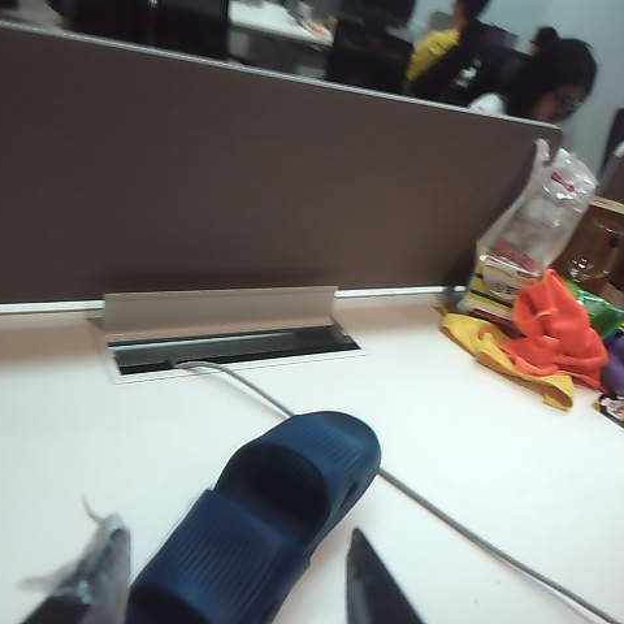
Distance between end-effector fingertips and the slippers? 42.1 centimeters.
